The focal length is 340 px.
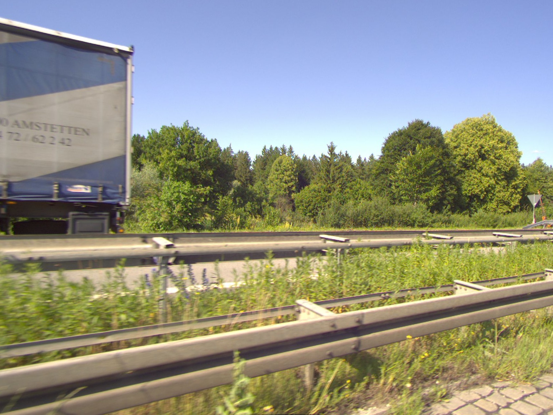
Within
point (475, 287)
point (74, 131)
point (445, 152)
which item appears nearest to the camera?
point (475, 287)

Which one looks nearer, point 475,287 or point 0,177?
point 475,287

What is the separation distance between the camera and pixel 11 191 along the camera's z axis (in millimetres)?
6059

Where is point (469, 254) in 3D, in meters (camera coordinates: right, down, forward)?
(2.47, 0.58, 4.23)

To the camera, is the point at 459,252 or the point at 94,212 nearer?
the point at 459,252

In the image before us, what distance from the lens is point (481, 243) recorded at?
4.95 metres

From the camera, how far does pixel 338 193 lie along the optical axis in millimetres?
65461

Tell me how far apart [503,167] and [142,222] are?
73083 millimetres

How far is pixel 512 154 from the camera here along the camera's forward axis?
217ft

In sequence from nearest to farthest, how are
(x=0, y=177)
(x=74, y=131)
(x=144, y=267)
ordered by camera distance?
(x=144, y=267) < (x=0, y=177) < (x=74, y=131)

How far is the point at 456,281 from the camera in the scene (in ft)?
11.7

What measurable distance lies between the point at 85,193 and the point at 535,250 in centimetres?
809

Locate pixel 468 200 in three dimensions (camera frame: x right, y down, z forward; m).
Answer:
(40.27, -1.40, 69.70)

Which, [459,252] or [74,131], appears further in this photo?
[74,131]

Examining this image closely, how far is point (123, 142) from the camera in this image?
686cm

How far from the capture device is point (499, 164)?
6414 cm

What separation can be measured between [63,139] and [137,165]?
128 cm

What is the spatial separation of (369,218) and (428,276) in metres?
19.1

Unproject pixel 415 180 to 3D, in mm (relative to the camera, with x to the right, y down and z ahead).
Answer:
(11552, -2163, 27710)

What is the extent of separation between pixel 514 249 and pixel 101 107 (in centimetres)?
779

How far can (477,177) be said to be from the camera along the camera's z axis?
66.4 meters

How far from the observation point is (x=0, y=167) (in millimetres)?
5956

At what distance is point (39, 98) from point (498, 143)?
253ft
